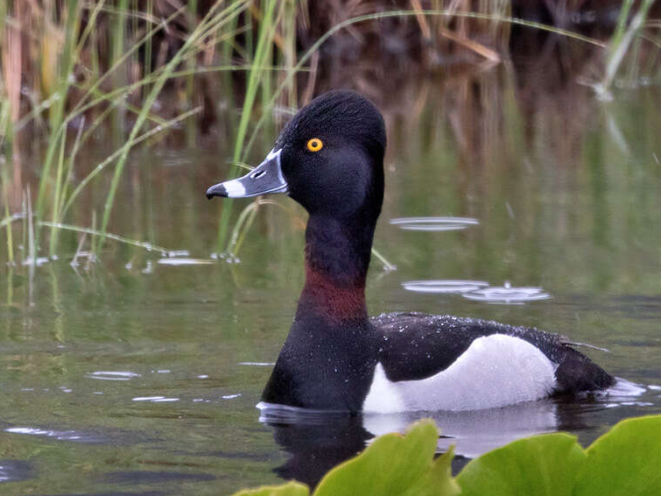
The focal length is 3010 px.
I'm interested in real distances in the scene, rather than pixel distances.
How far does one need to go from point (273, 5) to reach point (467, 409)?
3.63 m

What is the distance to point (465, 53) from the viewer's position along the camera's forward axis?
29.6m

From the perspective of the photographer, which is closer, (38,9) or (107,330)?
(107,330)

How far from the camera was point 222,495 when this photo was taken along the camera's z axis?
28.8 feet

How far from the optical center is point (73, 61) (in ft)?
54.4

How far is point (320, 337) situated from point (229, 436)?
0.92 m

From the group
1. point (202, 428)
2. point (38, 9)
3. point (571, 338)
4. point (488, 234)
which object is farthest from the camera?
point (38, 9)

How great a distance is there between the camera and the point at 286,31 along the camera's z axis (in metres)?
20.7

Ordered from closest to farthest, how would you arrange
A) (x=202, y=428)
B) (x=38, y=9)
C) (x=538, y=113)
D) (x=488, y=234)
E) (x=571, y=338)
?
1. (x=202, y=428)
2. (x=571, y=338)
3. (x=488, y=234)
4. (x=38, y=9)
5. (x=538, y=113)

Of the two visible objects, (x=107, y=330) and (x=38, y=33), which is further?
(x=38, y=33)

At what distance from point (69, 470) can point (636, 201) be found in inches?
362

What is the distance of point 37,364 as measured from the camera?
11.9 meters

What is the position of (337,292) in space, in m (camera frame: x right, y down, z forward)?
(0.03, 0.16, 11.13)

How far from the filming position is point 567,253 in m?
15.6

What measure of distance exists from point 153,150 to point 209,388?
35.7 ft

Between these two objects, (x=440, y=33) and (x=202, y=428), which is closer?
(x=202, y=428)

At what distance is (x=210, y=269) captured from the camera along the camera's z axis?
49.5 feet

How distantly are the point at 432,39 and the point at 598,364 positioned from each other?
17680 millimetres

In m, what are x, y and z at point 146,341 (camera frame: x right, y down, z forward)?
(-0.77, 0.39, 12.66)

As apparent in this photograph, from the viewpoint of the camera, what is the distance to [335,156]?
11272 mm

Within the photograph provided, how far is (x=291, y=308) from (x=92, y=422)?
11.0 feet

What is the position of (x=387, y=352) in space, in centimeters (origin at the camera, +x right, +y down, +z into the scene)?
(21, 38, 1093)

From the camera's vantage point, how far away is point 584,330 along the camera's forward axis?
13.0 metres
